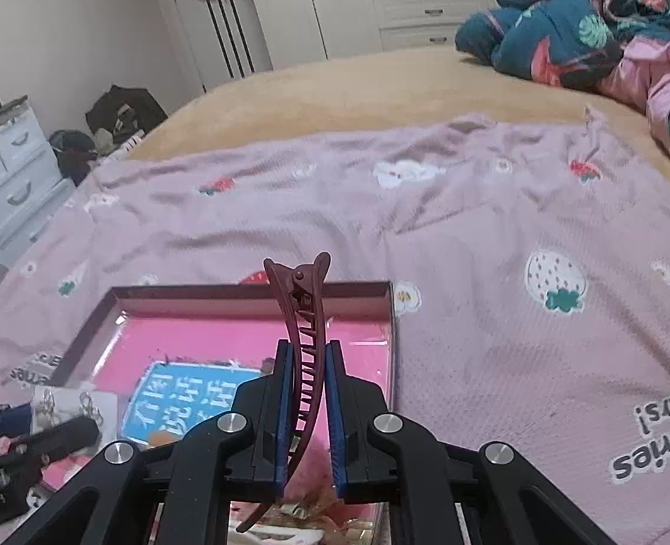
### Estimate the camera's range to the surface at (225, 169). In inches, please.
It's about 23.1 in away.

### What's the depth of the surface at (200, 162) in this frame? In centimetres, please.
Maybe 62.9 cm.

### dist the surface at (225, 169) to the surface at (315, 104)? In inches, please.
16.0 in

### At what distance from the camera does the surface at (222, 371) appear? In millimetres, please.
Around 289 mm.

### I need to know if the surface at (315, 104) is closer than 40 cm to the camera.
nope

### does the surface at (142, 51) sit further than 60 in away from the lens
yep

